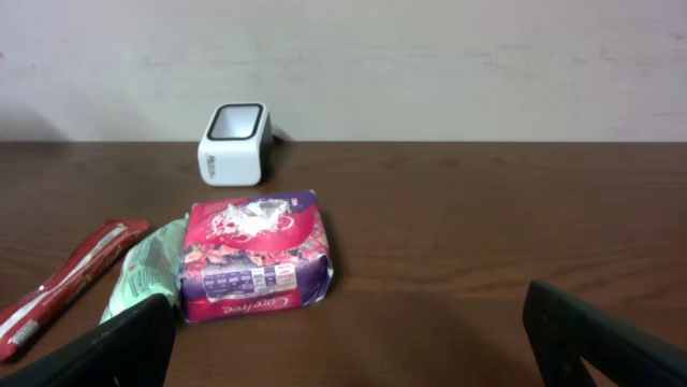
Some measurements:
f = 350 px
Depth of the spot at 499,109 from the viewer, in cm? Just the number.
55.2
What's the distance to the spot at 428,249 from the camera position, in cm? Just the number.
36.3
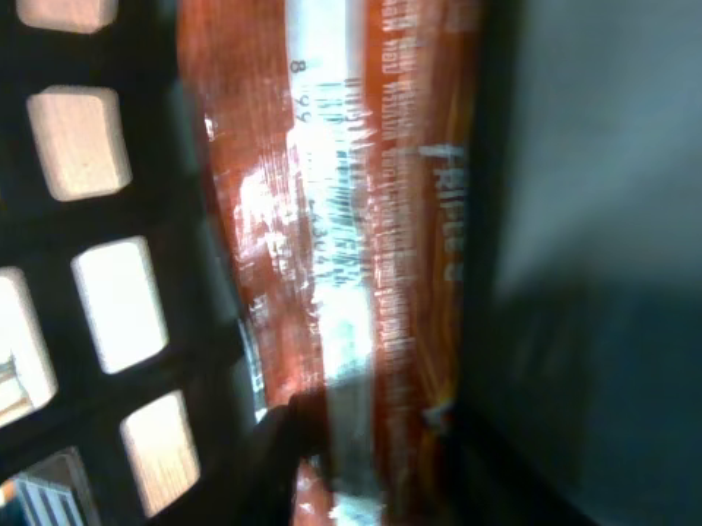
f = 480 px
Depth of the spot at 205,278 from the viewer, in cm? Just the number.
10.8
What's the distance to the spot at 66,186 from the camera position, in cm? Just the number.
8.6
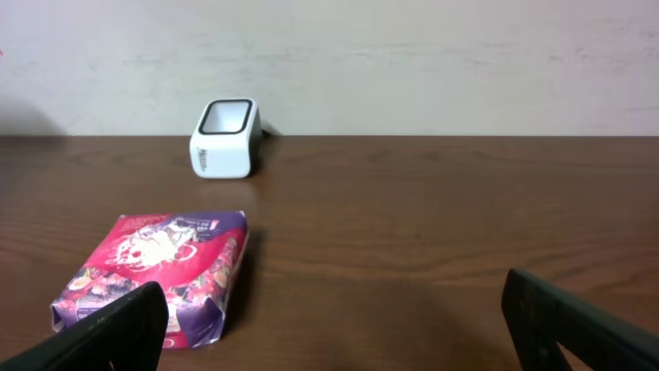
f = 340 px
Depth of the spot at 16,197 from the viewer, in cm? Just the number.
47.9
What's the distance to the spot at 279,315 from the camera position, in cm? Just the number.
28.9
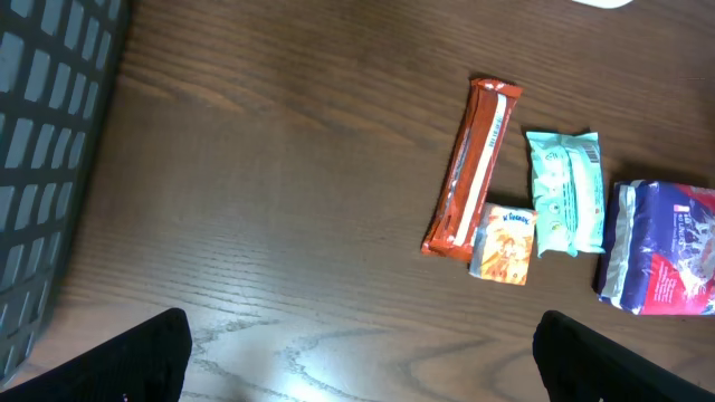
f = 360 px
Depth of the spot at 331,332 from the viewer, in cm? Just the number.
34.7
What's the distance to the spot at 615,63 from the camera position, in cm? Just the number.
39.2
